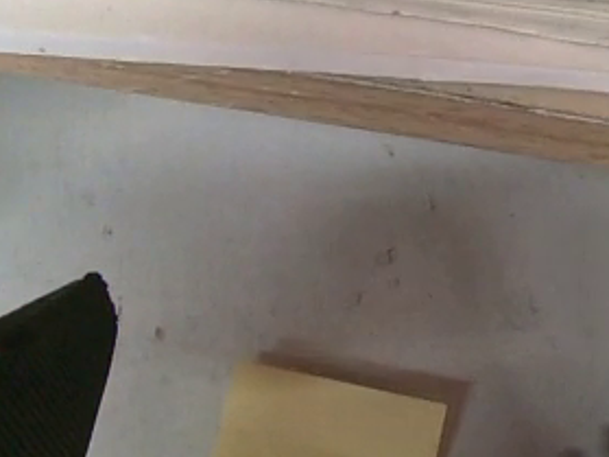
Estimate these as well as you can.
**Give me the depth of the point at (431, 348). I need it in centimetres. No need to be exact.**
23 centimetres

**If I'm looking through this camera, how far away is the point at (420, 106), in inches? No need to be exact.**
4 inches

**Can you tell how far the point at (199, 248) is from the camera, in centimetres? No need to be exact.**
24 centimetres

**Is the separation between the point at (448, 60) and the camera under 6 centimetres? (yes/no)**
No

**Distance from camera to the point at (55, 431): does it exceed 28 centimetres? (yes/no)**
No

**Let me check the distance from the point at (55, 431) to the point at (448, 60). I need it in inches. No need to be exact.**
3 inches

